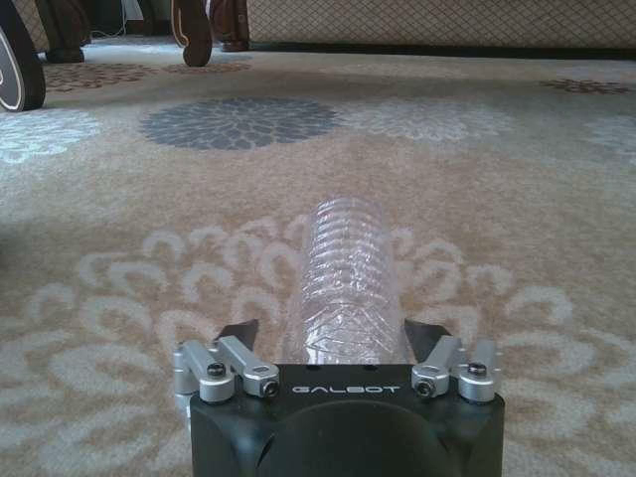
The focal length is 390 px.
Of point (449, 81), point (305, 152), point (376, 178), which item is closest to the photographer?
point (376, 178)

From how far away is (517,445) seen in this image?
188 mm

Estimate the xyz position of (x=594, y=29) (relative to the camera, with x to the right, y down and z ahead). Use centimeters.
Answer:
(99.7, -74.9, 136.6)

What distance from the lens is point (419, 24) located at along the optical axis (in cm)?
151.0

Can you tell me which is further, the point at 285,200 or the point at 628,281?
the point at 285,200

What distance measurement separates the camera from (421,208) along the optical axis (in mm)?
408

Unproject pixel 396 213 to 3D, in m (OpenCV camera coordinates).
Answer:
(0.085, -0.028, 0.397)

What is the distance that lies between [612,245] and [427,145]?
0.989 feet

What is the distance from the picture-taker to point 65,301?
11.16 inches

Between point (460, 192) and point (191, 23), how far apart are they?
1.264 m

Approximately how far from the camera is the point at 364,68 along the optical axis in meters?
1.308

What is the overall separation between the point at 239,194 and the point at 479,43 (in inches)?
57.19

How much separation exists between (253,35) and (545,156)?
5.005 feet

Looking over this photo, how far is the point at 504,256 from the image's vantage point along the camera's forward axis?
12.94 inches

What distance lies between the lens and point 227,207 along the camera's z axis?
0.412m

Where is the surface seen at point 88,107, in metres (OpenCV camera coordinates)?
(-0.481, -0.286, 0.831)

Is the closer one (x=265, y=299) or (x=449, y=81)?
(x=265, y=299)

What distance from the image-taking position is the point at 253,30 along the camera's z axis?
5.565ft

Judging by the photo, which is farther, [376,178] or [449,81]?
[449,81]

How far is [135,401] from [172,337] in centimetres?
4.9

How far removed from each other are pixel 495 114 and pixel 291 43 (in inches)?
50.56

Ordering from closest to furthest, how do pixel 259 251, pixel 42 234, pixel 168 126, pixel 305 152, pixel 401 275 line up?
pixel 401 275 → pixel 259 251 → pixel 42 234 → pixel 305 152 → pixel 168 126

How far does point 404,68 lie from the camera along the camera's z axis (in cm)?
130.1
